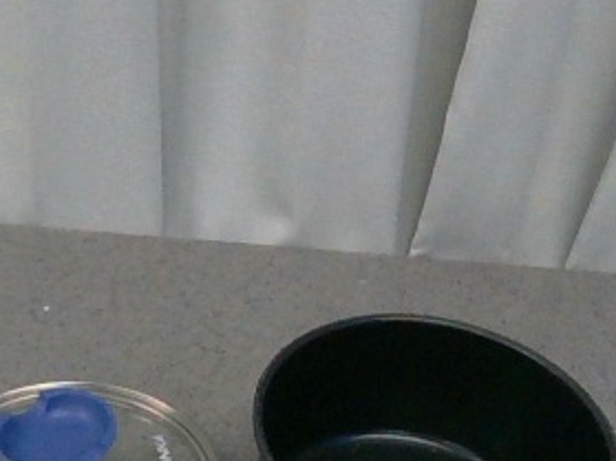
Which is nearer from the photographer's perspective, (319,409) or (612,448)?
(612,448)

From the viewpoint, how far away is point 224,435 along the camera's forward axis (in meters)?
0.518

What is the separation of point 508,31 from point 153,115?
26.0 cm

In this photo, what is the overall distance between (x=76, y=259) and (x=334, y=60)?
0.246 metres

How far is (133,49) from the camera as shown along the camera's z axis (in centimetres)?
63.5

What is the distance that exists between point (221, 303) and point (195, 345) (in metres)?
0.054

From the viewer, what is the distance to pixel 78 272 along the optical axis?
658 mm

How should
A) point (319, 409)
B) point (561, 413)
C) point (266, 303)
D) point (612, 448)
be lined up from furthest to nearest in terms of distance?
1. point (266, 303)
2. point (319, 409)
3. point (561, 413)
4. point (612, 448)

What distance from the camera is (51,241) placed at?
2.272 ft

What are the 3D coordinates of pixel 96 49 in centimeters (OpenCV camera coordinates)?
(-15.2, -12.9, 63.3)

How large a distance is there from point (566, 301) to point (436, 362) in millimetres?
236

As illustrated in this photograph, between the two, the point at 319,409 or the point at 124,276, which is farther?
the point at 124,276

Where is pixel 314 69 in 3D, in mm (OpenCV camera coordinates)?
(4, -113, 639)

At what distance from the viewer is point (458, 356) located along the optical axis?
0.490 m

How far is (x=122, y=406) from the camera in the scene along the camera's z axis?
20.76 inches

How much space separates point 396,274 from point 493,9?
0.694 feet

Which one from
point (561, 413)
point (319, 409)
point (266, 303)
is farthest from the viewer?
point (266, 303)

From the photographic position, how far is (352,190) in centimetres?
69.2

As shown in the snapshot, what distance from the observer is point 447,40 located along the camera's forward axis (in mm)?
645

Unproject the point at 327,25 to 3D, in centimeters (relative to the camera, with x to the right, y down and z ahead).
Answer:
(1.2, -14.0, 62.1)

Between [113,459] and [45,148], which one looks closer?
[113,459]

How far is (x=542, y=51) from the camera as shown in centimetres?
63.3

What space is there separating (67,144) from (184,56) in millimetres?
113
